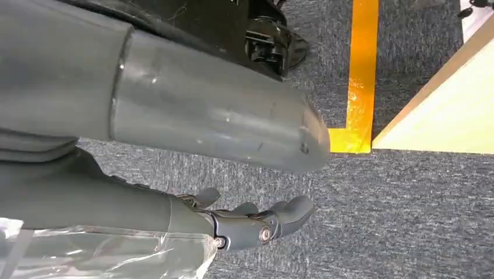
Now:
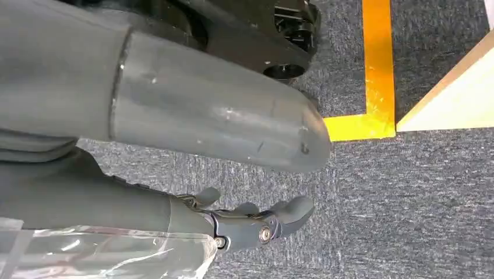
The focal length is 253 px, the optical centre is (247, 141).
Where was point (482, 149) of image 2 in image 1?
[447, 172]
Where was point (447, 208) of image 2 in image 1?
[411, 225]
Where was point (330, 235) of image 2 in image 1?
[301, 241]
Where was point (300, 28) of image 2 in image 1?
[273, 51]
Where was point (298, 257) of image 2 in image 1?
[268, 260]
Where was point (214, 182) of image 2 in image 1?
[195, 181]
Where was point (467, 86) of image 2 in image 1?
[423, 118]
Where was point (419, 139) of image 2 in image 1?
[392, 157]
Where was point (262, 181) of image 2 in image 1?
[241, 184]
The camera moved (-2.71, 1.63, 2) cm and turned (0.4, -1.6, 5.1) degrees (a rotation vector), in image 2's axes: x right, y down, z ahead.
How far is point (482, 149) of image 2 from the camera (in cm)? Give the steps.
In image 1: (447, 172)
Lens distortion: small
Corrected for the turn = (447, 172) rotated by (-0.4, 1.6, -5.1) degrees = (461, 156)
Disparity in x = 461 − 482 = -21 px
Pixels from centre = 461 − 247 = 214 px
Depth = (focal length × move right − pixels from centre × move ahead) ÷ disparity = (253 × (-2.71) − 214 × 2) ÷ (-21) = (-685.63 − 428) ÷ (-21) = -1113.63 ÷ (-21) = 53.0 cm
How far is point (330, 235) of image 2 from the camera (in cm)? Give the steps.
In image 1: (301, 241)
Lens distortion: small
Corrected for the turn = (301, 241) rotated by (-0.4, 1.6, -5.1) degrees = (317, 238)
Disparity in x = 317 − 330 = -13 px
Pixels from centre = 317 − 247 = 70 px
Depth = (focal length × move right − pixels from centre × move ahead) ÷ disparity = (253 × (-2.71) − 70 × 2) ÷ (-13) = (-685.63 − 140) ÷ (-13) = -825.63 ÷ (-13) = 63.5 cm
